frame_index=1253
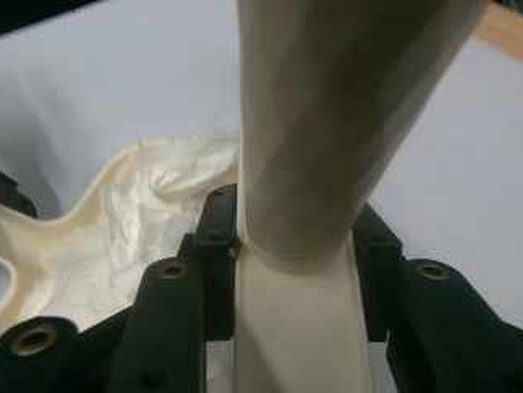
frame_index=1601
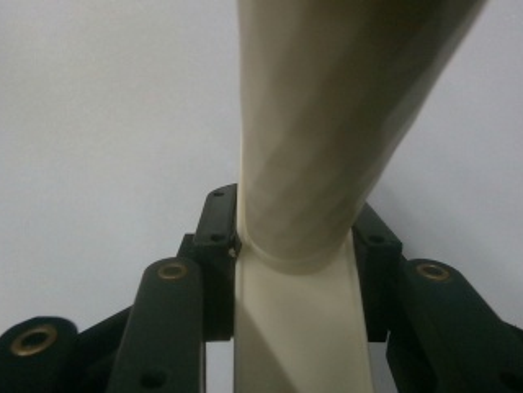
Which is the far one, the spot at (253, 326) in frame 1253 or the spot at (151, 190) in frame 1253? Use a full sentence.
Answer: For the spot at (253, 326) in frame 1253 versus the spot at (151, 190) in frame 1253, the deeper object is the spot at (151, 190) in frame 1253.
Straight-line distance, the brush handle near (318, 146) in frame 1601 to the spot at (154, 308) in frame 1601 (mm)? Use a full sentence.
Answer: A string stretched from the brush handle near (318, 146) in frame 1601 to the spot at (154, 308) in frame 1601 would measure 40 mm.
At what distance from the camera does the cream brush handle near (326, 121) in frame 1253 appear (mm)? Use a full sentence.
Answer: The cream brush handle near (326, 121) in frame 1253 appears at a camera distance of 45 mm.
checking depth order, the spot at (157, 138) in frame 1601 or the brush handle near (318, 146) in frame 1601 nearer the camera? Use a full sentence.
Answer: Comparing the spot at (157, 138) in frame 1601 and the brush handle near (318, 146) in frame 1601, the smaller distance from the camera belongs to the brush handle near (318, 146) in frame 1601.
